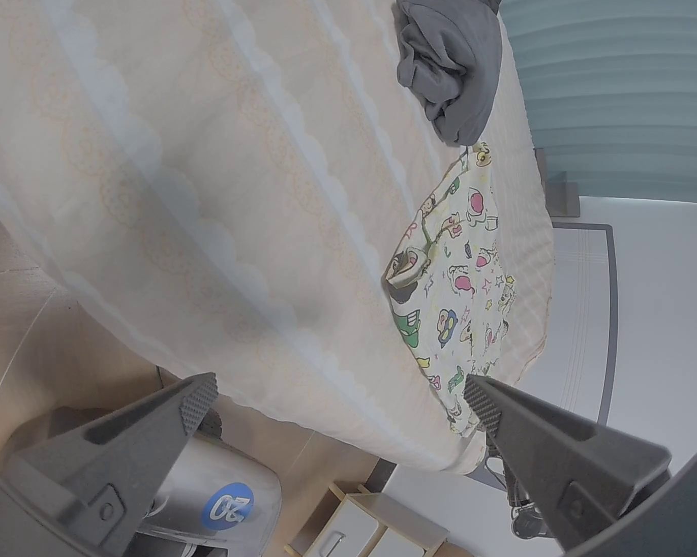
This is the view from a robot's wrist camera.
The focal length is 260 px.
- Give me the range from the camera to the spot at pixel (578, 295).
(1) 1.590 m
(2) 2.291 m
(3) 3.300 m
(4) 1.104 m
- 4
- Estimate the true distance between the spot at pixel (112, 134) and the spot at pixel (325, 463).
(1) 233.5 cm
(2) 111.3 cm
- 2
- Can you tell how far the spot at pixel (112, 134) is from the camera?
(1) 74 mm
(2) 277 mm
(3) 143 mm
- 1
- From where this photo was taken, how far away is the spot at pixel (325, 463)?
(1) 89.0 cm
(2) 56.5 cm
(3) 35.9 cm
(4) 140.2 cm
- 1
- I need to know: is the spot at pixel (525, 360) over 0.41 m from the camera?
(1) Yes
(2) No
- 1
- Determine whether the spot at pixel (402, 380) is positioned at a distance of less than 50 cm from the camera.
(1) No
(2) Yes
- 2
